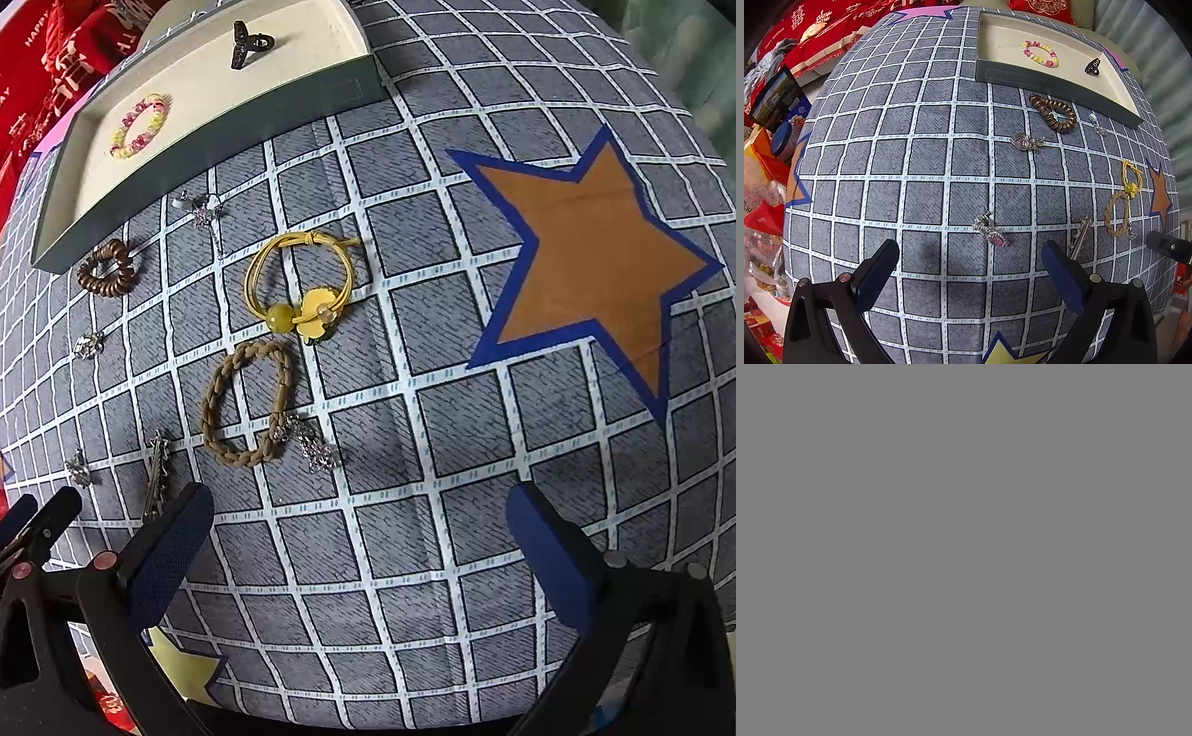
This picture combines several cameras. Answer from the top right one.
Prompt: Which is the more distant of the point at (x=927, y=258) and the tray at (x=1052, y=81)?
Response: the tray at (x=1052, y=81)

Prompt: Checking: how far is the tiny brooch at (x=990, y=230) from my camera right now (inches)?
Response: ~5.5 inches

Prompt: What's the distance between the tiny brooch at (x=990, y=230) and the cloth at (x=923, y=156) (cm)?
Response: ~8.9 centimeters

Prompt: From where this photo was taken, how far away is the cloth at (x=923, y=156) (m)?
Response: ~0.152 meters

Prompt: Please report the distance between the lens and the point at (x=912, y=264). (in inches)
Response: ~5.2 inches

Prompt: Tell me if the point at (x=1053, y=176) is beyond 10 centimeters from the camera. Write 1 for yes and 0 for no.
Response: 1

